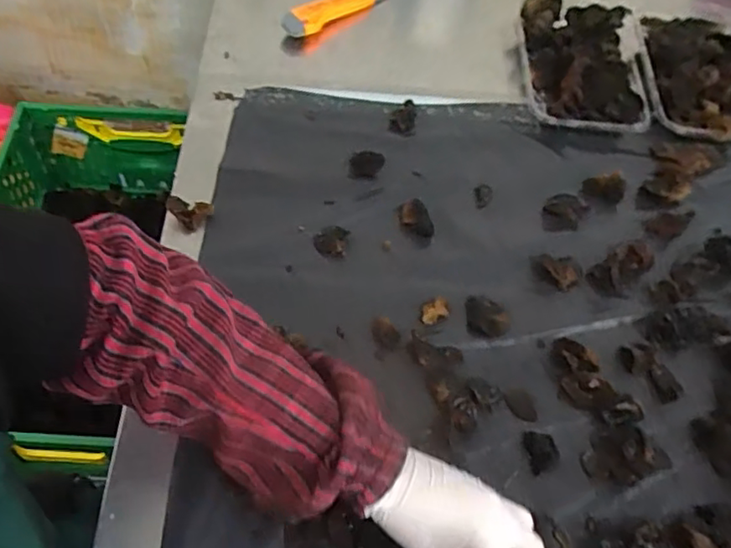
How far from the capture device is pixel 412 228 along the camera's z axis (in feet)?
2.045

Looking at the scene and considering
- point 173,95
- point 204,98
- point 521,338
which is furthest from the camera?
point 173,95

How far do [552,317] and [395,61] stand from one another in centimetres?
43.9

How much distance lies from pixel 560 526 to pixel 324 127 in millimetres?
454

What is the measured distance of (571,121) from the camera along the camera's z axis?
72.6cm

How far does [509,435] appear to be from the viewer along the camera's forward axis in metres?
0.510

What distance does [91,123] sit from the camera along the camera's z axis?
1074 millimetres

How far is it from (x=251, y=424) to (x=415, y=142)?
422mm

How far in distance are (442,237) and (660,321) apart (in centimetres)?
20.4

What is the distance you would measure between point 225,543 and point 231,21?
64.7 centimetres

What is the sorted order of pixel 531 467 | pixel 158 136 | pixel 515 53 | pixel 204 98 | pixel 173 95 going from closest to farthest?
pixel 531 467 < pixel 204 98 < pixel 515 53 < pixel 158 136 < pixel 173 95

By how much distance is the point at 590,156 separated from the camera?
2.362ft

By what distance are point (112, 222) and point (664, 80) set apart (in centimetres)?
63.7

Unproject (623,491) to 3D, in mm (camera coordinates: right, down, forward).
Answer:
(198, 172, 496)

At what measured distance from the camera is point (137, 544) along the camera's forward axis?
426 mm

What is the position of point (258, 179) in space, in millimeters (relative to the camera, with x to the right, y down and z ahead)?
(-110, -93, 624)

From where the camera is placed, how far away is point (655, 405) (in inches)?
21.71

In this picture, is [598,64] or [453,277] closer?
[453,277]

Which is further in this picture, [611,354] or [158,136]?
[158,136]

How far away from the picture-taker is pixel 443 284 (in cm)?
58.6

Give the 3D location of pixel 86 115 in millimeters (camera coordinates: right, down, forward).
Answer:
(-493, -279, 1059)

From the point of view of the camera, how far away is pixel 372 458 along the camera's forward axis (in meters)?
0.382

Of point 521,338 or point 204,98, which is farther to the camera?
point 204,98
